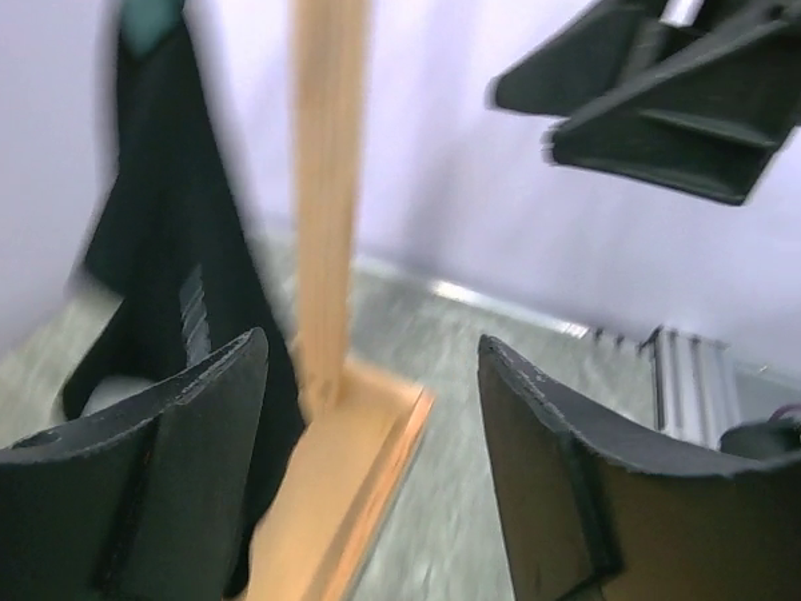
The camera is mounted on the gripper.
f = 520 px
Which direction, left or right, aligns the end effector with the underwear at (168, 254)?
Should be left.
